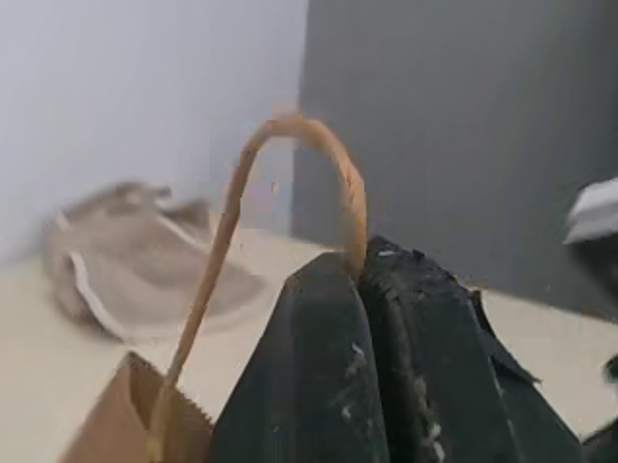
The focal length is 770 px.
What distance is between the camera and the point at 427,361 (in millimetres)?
67

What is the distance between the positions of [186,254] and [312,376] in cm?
65.1

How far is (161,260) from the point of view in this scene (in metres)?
0.689

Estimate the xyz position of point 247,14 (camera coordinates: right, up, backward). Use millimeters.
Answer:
(-75, 262, -913)

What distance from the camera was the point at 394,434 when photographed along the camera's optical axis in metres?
0.066

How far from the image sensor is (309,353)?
2.69 inches

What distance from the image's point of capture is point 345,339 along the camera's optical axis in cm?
7.0

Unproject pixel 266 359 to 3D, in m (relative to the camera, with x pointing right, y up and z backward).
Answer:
(-0.004, -0.012, -0.071)

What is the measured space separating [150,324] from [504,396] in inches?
22.17

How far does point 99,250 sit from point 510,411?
0.623 meters

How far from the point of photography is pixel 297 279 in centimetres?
8.2

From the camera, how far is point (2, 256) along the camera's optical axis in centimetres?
70.0

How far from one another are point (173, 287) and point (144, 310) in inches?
1.93

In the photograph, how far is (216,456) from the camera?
65 millimetres

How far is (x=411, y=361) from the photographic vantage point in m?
0.068

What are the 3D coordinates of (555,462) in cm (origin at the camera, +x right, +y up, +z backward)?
(2.0, -1.9, -6.3)
